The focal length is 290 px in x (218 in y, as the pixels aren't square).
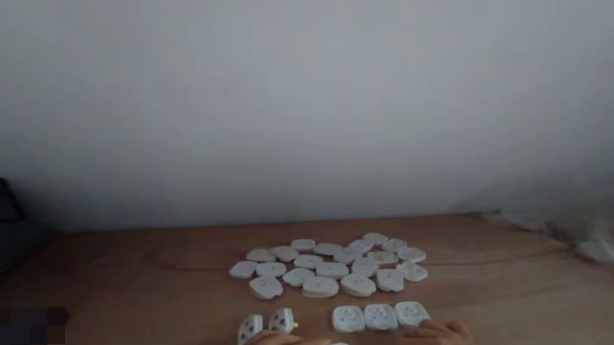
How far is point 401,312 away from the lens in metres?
0.315

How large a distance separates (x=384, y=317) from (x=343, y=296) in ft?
0.217

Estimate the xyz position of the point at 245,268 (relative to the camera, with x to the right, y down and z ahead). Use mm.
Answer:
(-103, 208, 447)

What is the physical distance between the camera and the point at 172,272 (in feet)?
1.510

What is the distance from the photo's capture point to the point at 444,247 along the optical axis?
48.5 cm

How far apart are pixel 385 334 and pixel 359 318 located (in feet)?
0.128

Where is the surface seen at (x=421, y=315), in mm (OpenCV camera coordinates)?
(143, 236, 307)

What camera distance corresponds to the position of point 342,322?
306mm

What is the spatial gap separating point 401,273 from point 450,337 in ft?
0.592

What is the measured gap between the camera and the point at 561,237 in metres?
0.479

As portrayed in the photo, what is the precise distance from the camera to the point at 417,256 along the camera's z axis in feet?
1.472

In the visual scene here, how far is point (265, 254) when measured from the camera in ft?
1.613

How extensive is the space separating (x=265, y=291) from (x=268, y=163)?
316 mm

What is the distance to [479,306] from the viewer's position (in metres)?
0.318

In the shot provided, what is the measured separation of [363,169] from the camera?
0.582 meters

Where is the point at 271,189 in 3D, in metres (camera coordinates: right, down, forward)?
(-0.070, 0.048, 0.581)
